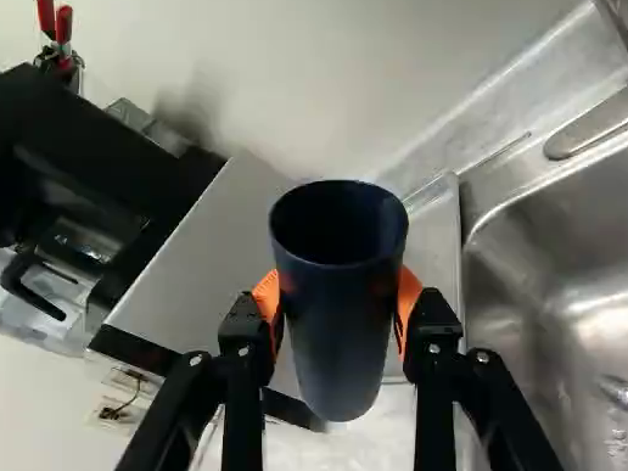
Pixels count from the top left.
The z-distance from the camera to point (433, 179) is 49 centimetres.
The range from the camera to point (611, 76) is 32 centimetres.
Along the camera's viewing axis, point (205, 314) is 39 centimetres out.
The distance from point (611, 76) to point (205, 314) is 59 centimetres.
